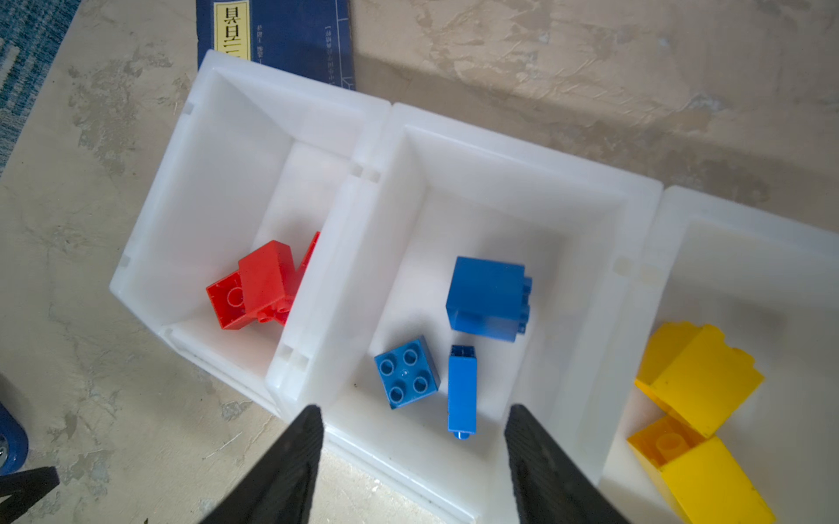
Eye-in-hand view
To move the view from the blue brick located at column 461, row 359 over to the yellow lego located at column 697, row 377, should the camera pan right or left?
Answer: right
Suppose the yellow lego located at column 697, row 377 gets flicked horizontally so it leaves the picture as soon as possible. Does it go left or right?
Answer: right
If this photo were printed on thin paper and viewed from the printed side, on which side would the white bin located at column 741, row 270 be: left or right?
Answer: right
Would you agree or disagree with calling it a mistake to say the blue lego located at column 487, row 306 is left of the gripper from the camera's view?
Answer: agree
